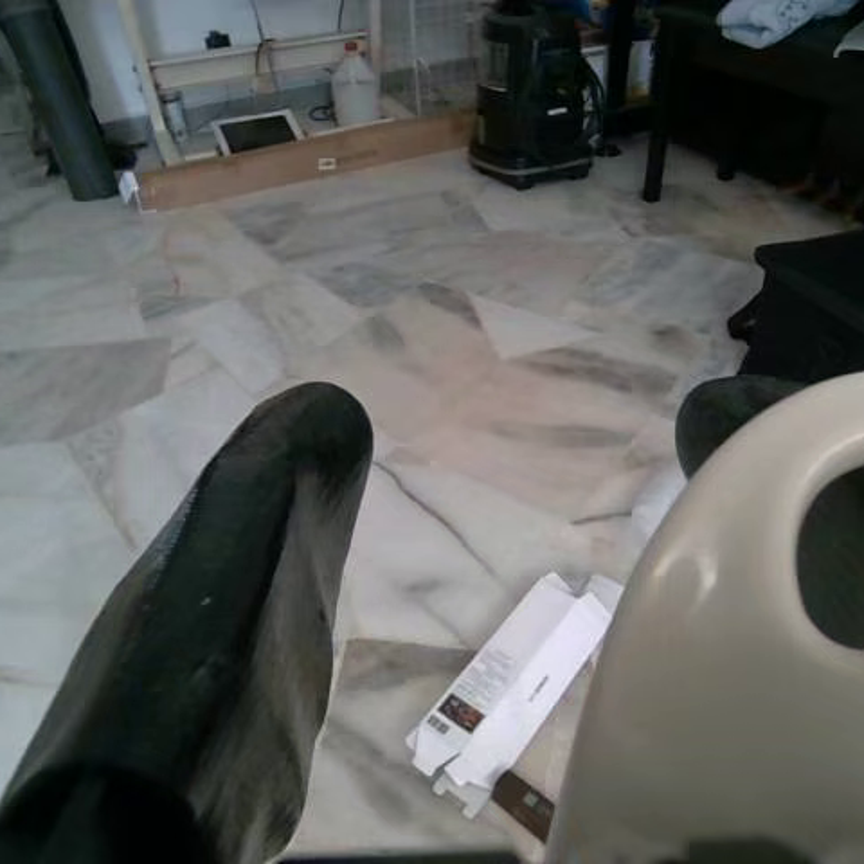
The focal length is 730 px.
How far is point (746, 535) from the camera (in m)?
0.06
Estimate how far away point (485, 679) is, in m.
0.84
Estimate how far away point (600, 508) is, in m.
1.09
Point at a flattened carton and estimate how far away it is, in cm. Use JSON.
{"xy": [513, 684], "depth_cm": 83.7}
